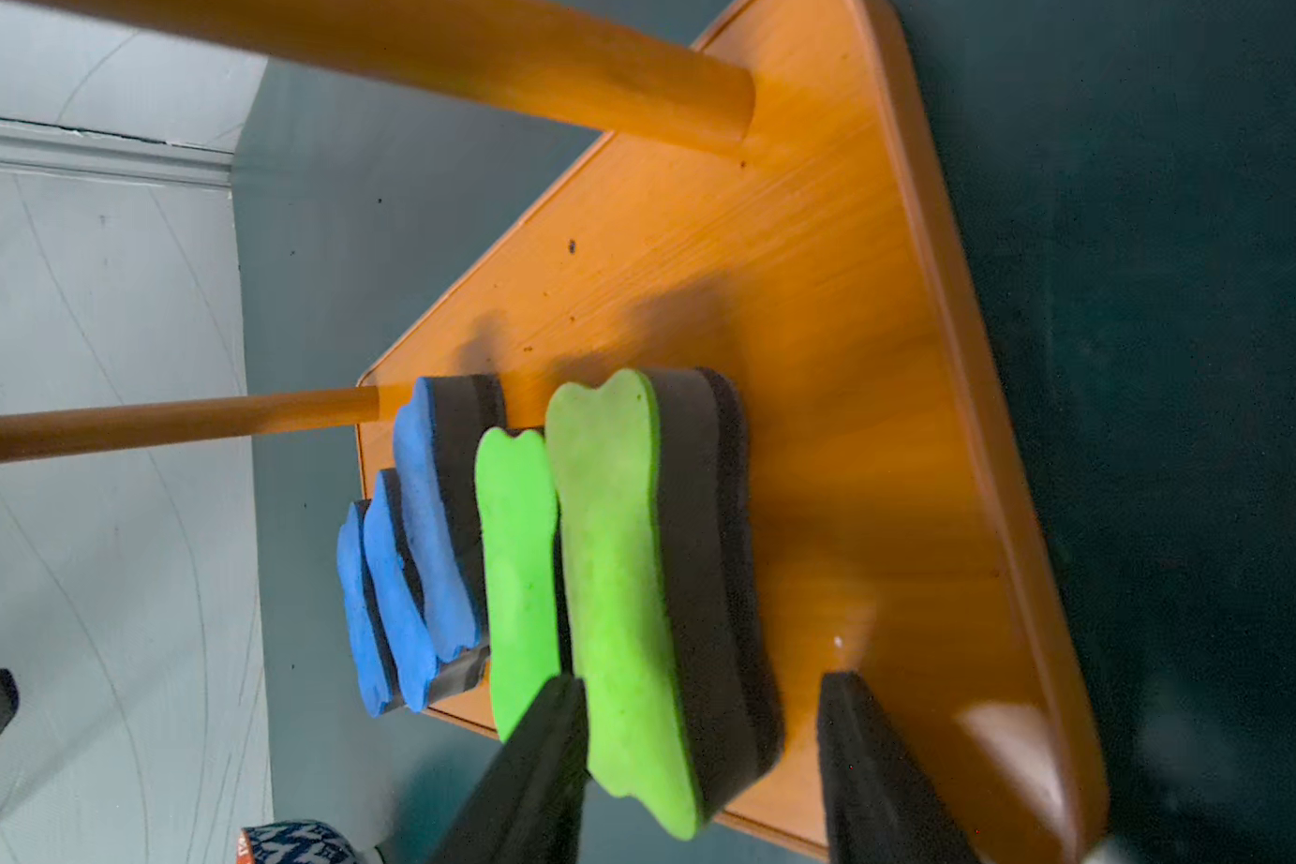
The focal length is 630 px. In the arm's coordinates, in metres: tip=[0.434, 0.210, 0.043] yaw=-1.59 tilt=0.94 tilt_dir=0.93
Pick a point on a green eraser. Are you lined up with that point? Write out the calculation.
Green eraser: at (518, 504)
Where the gripper would land if lowered straight down: (717, 725)
Gap right in the image ≈ -0.060 m
Gap up in the image ≈ 0.023 m
Image right, in the arm's axes = (cos(yaw), sin(yaw)) = (cos(-1.59), sin(-1.59)) = (-0.019, -1.000)
Image up, in the arm's axes = (-sin(yaw), cos(yaw)) = (1.000, -0.019)
Move = gap right · image right + gap up · image up = -0.060 · (-0.019, -1.000) + 0.023 · (1.000, -0.019) = (0.024, 0.060) m
Goal = tip + move = (0.434, 0.210) + (0.024, 0.060) = (0.458, 0.270) m
Length of the move = √(0.024² + 0.060²) = 0.065 m
Lined up (within 0.02 m)? 0.065 ≥ 0.02, so no
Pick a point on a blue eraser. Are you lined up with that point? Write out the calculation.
Blue eraser: at (455, 407)
Where the gripper would land if lowered straight down: (717, 725)
Gap right in the image ≈ -0.115 m
Gap up in the image ≈ 0.042 m
Image right, in the arm's axes = (cos(yaw), sin(yaw)) = (cos(-1.59), sin(-1.59)) = (-0.019, -1.000)
Image up, in the arm's axes = (-sin(yaw), cos(yaw)) = (1.000, -0.019)
Move = gap right · image right + gap up · image up = -0.115 · (-0.019, -1.000) + 0.042 · (1.000, -0.019) = (0.044, 0.114) m
Goal = tip + move = (0.434, 0.210) + (0.044, 0.114) = (0.478, 0.324) m
Length of the move = √(0.044² + 0.114²) = 0.122 m
Lined up (within 0.02 m)? 0.122 ≥ 0.02, so no
